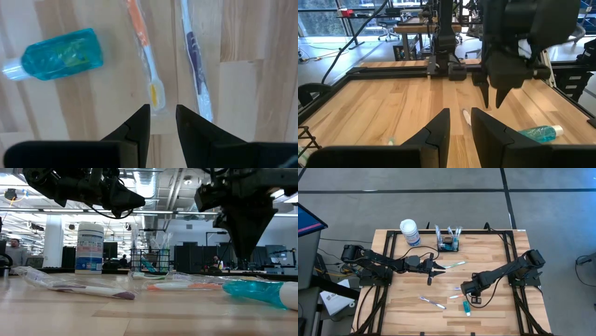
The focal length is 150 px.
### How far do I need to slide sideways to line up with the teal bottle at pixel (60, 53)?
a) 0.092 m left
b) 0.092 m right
a

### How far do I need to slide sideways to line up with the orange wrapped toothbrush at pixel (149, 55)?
0.011 m left

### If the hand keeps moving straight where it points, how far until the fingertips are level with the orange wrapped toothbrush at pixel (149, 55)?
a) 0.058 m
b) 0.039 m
a

